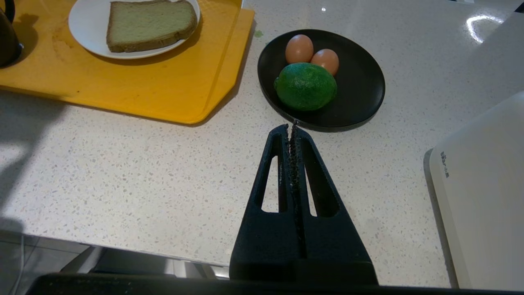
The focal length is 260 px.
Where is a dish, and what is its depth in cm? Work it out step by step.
Pixel: (364, 81)
Edge pixels: (258, 80), (384, 80)
Span in the image = 384 - 258 = 126 px
Real span ~ 20.0 cm
Depth = focal length * real span / span in the image = 260 * 20.0 / 126 = 41.3 cm
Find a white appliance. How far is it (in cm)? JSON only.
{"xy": [482, 188], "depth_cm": 26.9}
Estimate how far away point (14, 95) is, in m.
0.36
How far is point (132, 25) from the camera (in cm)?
41.0
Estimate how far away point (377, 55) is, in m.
0.47
